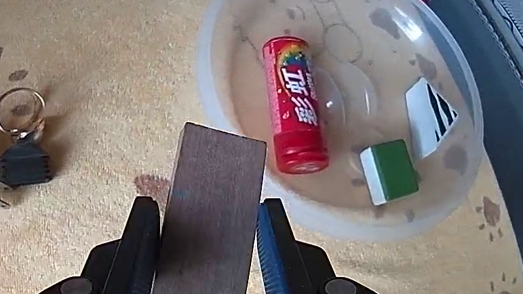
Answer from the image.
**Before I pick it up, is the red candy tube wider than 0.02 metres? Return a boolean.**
True

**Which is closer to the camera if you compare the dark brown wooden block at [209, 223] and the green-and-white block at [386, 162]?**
The dark brown wooden block.

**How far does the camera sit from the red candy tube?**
0.248 metres.

